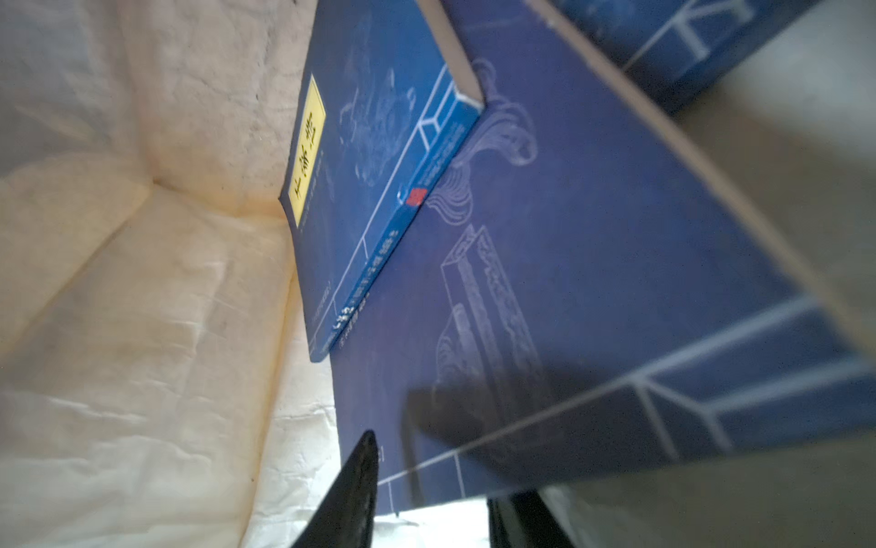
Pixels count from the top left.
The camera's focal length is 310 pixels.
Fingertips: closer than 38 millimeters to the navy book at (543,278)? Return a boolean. False
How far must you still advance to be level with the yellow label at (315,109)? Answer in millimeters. 127 millimeters.
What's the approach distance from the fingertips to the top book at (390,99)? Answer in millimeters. 49 millimeters.
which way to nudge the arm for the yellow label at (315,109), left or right Left.
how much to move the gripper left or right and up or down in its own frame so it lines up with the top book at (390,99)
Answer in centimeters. 1.4 centimeters left; 9.0 centimeters up.
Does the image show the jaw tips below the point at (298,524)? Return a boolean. False.
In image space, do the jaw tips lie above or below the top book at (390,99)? Below.
